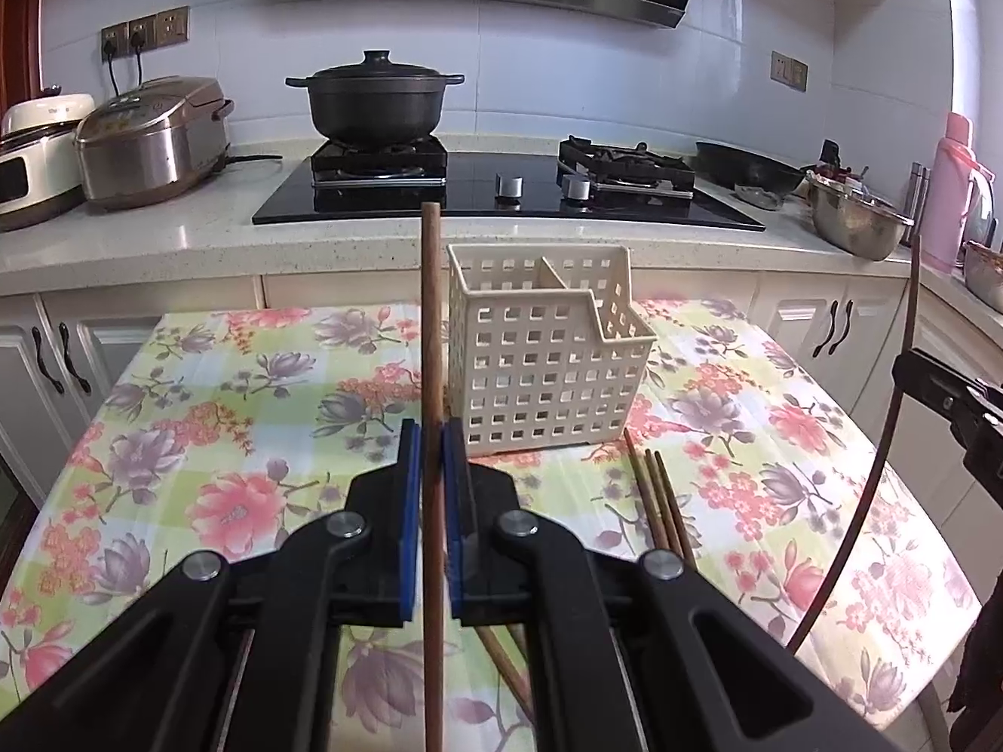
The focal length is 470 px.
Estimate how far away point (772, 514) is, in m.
0.278
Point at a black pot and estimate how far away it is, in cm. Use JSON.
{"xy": [378, 100], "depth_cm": 63.5}
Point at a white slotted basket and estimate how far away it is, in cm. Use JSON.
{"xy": [549, 345], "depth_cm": 30.4}
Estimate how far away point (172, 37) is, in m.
0.816
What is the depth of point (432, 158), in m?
0.695
